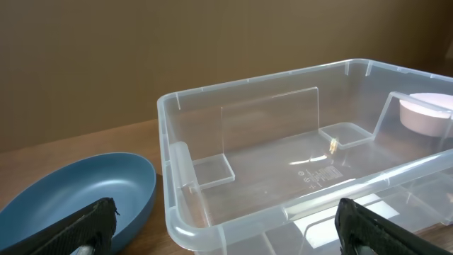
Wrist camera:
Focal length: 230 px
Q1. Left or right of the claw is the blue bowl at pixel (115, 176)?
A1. left

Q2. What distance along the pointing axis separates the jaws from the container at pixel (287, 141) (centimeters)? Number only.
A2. 32.2

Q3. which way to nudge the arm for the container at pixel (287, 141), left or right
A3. right

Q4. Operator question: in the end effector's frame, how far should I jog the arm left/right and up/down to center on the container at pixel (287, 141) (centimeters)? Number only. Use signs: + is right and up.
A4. 11.6, -14.9

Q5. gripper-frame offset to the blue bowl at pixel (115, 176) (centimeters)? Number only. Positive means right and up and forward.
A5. -19.0, -17.3, 24.3

